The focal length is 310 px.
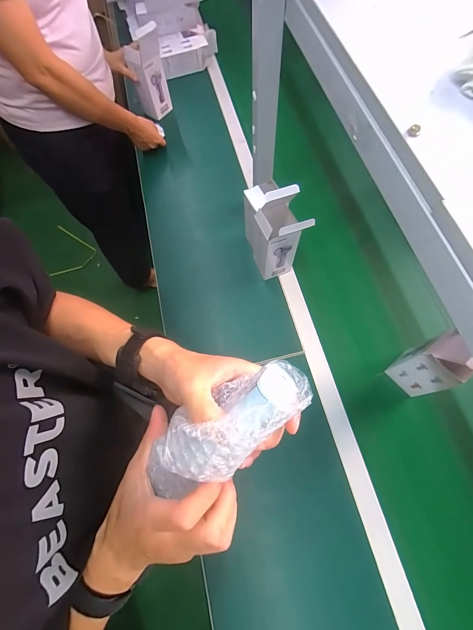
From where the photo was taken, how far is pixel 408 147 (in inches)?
11.24

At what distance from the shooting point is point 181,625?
1.08 m

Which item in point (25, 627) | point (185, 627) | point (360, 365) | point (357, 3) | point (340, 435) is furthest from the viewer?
point (185, 627)

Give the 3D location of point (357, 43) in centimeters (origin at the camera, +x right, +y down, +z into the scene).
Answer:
(20.9, -47.2, 51.3)

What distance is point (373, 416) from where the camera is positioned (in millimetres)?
712

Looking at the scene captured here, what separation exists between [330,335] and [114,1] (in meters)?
1.42

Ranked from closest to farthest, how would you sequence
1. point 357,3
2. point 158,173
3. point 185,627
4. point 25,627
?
1. point 25,627
2. point 357,3
3. point 158,173
4. point 185,627

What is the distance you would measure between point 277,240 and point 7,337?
48.0 cm

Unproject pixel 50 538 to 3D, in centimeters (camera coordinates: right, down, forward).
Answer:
(-14.6, 17.5, 24.6)

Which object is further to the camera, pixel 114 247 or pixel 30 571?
pixel 114 247

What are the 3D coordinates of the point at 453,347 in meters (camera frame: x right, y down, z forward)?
(0.337, 0.048, 0.479)

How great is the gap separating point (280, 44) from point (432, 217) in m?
0.44

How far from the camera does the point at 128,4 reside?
42.06 inches

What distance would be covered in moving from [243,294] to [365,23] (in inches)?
21.37

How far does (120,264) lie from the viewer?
1414 millimetres

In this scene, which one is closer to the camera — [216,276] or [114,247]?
[216,276]

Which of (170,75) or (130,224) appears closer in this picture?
(170,75)

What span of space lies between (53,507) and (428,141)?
18.03 inches

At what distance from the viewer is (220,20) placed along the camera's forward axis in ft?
3.55

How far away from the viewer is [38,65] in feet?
1.92

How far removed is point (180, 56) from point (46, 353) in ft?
3.79

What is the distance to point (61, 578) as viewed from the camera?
0.25 m

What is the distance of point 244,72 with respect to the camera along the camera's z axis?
4.196 ft
